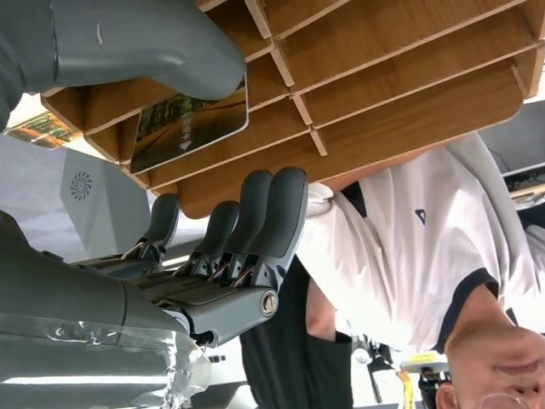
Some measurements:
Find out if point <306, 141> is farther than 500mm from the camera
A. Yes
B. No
B
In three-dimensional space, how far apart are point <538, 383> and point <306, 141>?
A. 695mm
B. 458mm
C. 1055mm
B
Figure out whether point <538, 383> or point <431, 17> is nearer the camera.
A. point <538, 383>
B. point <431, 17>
B
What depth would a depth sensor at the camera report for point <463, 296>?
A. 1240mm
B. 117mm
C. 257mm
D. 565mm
D
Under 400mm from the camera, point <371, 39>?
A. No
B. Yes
B
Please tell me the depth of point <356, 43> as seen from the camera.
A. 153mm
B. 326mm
A
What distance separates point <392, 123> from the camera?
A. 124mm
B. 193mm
B
